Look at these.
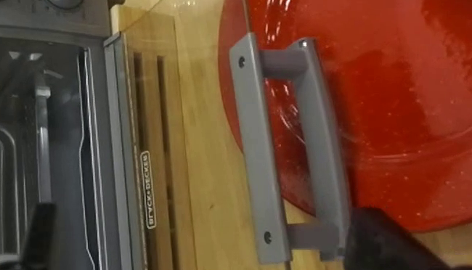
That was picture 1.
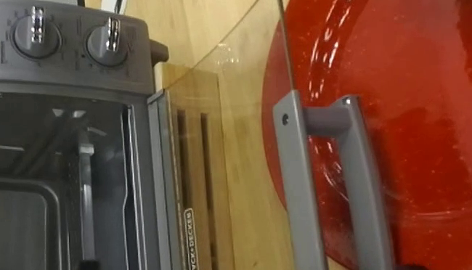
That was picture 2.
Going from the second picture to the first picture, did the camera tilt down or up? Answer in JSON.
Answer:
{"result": "down"}
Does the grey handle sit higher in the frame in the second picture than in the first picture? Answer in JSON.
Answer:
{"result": "no"}
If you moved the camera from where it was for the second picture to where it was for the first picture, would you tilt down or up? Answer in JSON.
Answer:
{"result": "down"}
